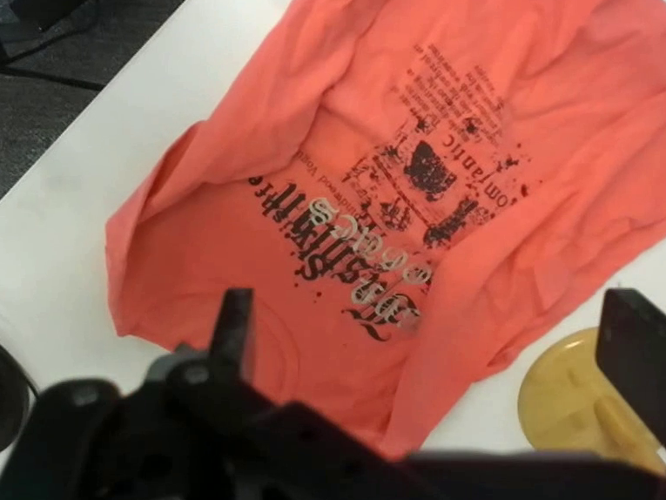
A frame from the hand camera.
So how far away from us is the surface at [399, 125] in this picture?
That's 54.5 centimeters.
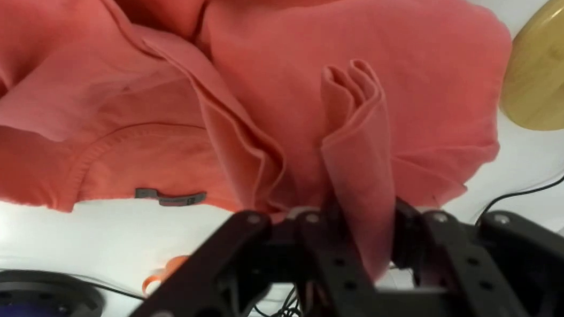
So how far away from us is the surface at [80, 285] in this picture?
That's 46.3 centimeters.
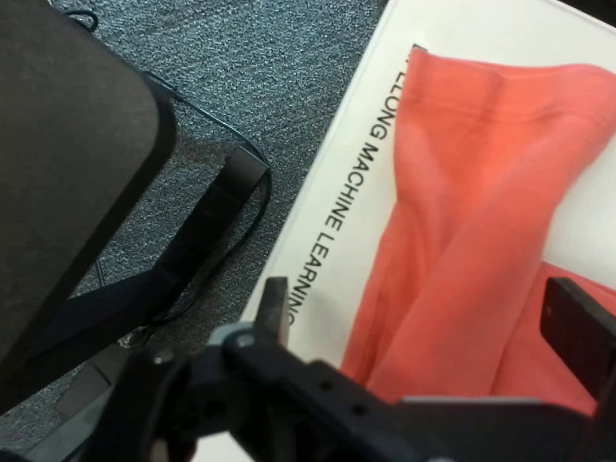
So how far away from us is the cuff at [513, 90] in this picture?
That's 18.2 centimeters.
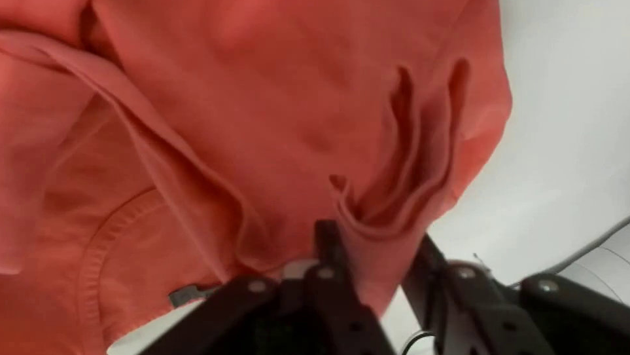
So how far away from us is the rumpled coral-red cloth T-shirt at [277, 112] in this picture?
That's 23.7 centimeters.
